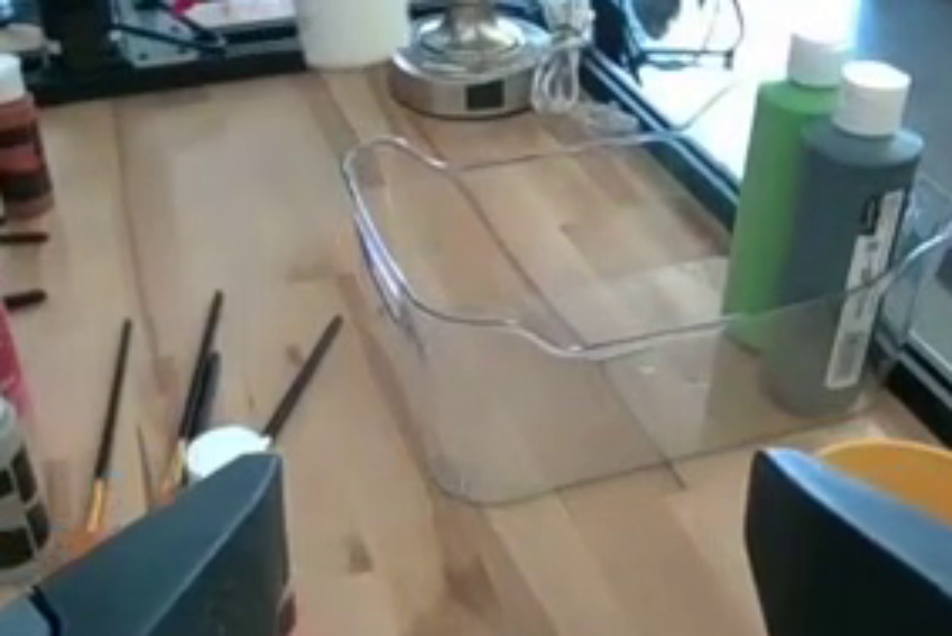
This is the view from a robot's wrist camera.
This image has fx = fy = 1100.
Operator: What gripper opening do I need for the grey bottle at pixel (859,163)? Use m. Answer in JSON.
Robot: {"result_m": 0.045}
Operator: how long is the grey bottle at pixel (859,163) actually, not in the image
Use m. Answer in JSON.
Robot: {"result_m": 0.161}
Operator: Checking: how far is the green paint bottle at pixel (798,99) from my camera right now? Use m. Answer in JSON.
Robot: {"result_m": 0.489}
